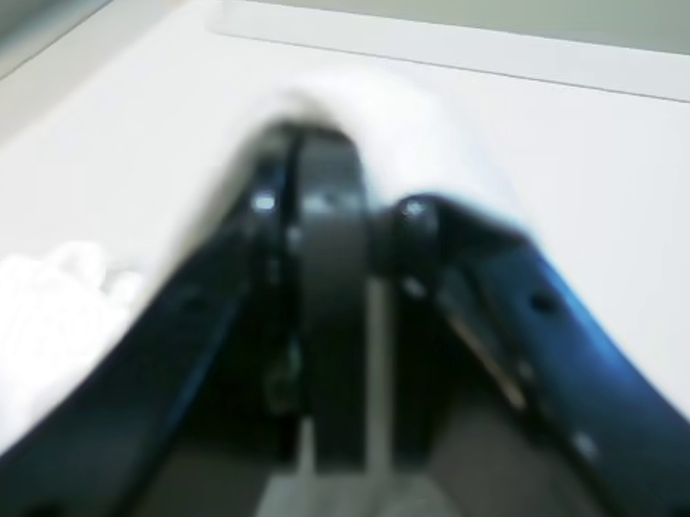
between the spot at (577,216) and the spot at (148,377) which is further from camera
Answer: The spot at (577,216).
Is the gap between the camera and the spot at (167,67) smaller than 1 meter?
Answer: Yes.
Can you tell me whether the spot at (602,161) or the spot at (523,45) is closer to the camera?
Answer: The spot at (602,161).
Estimate how far from the lens the spot at (160,195) is.
Answer: Around 0.599 meters.
Checking: how far is the spot at (523,45) from the spot at (5,376)?
Answer: Around 0.449 meters.
What is the depth value of the spot at (5,376)?
Answer: Around 0.500 meters.
I want to know how far the spot at (148,377) is from the spot at (577,216).
Answer: Around 0.473 meters.
